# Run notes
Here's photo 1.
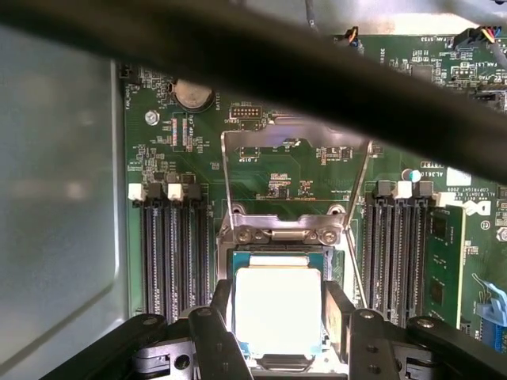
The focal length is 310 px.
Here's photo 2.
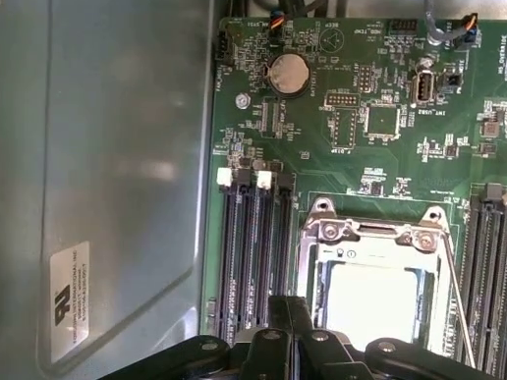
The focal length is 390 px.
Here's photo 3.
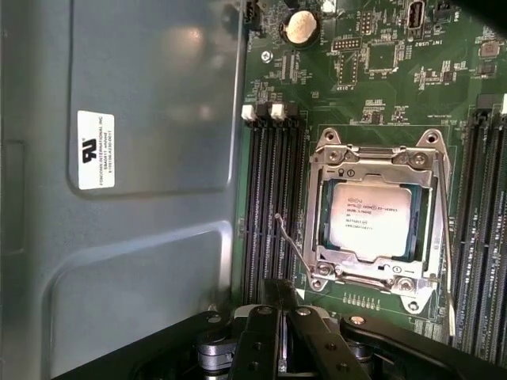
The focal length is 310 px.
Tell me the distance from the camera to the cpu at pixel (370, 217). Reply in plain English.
Estimated at 18cm.
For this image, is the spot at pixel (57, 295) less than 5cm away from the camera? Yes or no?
No.
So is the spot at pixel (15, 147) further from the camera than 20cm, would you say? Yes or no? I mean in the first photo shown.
No.
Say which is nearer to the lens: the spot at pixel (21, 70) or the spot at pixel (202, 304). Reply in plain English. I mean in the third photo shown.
That would be the spot at pixel (21, 70).
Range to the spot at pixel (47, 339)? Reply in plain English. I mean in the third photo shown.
About 12cm.
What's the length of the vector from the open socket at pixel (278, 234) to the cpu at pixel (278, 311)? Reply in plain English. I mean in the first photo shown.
approx 4cm
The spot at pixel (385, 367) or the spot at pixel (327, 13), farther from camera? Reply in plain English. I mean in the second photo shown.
I'd go with the spot at pixel (327, 13).
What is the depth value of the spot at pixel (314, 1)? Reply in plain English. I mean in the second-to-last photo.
Estimated at 21cm.
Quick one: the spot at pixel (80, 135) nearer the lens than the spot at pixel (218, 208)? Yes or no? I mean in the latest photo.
Yes.
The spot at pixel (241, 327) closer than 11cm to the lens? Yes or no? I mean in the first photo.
No.
